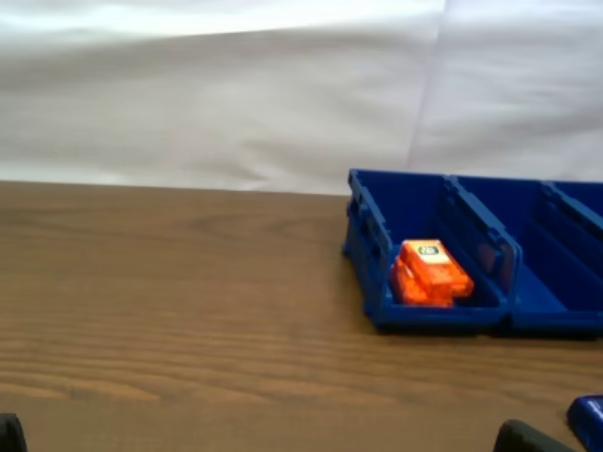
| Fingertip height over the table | 167 mm. |
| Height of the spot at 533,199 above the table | 66 mm. |
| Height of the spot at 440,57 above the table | 168 mm. |
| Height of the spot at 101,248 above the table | 0 mm. |
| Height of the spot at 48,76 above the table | 126 mm. |
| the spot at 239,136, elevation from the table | 72 mm. |
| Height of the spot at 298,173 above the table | 30 mm. |
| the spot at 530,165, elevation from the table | 54 mm. |
